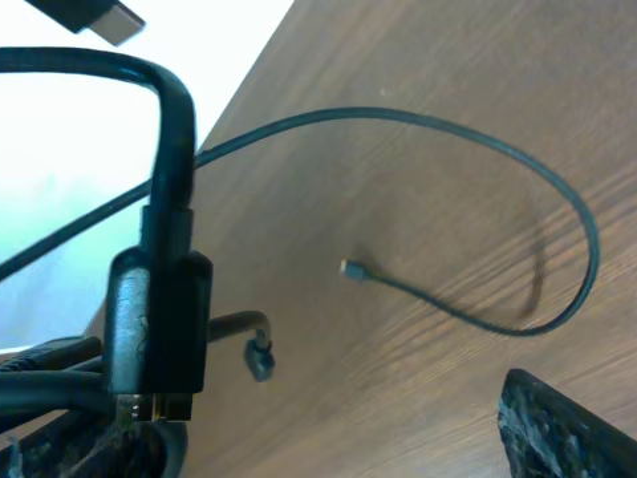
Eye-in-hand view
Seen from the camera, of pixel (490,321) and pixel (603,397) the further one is pixel (490,321).
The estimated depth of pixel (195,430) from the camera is 63.6 centimeters.
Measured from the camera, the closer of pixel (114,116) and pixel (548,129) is pixel (548,129).
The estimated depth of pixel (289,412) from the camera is 49.7 centimeters.
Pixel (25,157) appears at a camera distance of 55.0 centimeters.
